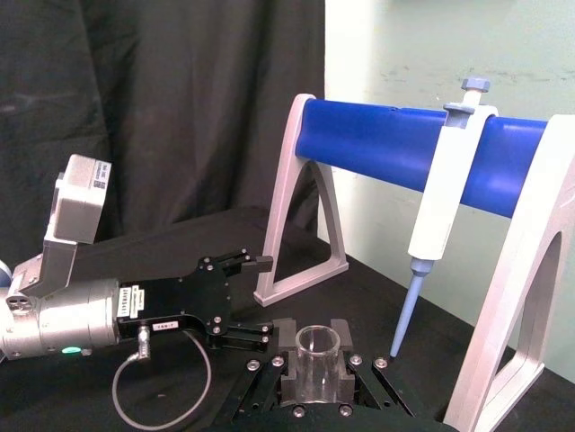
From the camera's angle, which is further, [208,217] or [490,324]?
[208,217]

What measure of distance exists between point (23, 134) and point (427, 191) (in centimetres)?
65.4

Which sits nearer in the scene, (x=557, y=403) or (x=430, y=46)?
(x=557, y=403)

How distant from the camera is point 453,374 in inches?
15.27

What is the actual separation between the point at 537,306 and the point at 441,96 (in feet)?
1.69

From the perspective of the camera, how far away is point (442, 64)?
0.69 meters

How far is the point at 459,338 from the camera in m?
0.44

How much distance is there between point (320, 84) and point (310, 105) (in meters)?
0.43

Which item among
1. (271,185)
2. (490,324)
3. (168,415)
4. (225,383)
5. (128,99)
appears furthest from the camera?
(271,185)

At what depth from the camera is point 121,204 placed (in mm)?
759

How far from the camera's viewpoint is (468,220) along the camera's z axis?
29.48 inches

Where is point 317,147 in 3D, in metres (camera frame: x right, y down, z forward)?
(0.036, -0.081, 0.410)

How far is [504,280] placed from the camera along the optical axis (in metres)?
0.25

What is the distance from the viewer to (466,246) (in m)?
0.77

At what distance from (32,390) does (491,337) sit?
448 mm

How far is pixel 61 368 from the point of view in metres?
0.40

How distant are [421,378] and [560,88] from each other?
501mm

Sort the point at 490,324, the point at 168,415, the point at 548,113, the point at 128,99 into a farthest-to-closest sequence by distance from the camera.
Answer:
1. the point at 128,99
2. the point at 548,113
3. the point at 168,415
4. the point at 490,324

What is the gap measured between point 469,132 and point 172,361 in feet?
1.24

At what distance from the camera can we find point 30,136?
602 mm

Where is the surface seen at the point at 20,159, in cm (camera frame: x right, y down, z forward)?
(-46.1, -9.9, 60.6)

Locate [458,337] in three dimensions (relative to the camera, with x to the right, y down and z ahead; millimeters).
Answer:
(214, 151, 438)

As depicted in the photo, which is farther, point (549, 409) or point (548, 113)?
point (548, 113)
